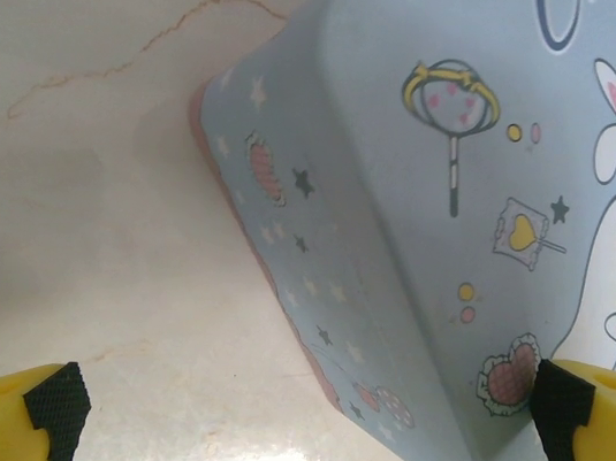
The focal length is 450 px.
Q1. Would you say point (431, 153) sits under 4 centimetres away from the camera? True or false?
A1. false

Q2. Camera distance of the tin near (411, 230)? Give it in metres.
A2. Around 0.072 metres.

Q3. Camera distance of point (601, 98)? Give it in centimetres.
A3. Depth: 9.2 centimetres.

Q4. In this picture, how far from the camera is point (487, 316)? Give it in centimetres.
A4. About 8.2 centimetres.

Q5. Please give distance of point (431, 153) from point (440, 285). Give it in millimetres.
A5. 22 millimetres

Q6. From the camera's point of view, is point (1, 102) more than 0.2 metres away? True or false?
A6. false

